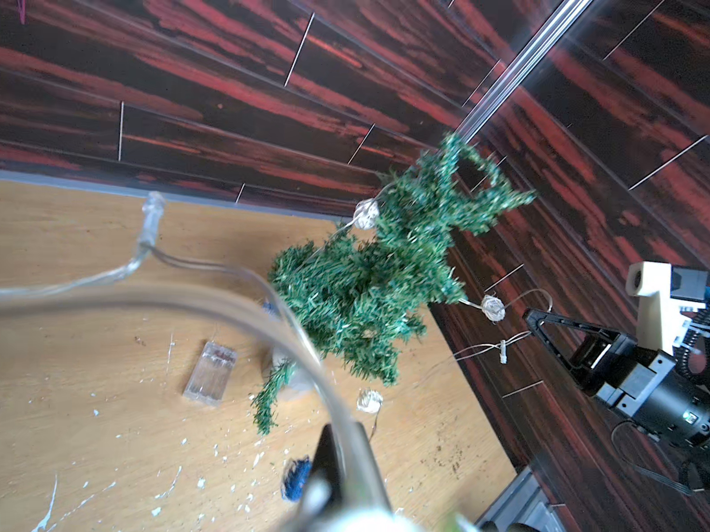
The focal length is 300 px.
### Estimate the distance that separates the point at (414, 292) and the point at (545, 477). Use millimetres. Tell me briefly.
Roughly 672 mm in a straight line.

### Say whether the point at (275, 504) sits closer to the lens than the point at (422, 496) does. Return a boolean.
true

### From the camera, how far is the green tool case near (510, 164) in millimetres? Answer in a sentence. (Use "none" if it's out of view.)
none

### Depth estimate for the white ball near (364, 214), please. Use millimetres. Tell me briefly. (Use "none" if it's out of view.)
Roughly 318 mm.

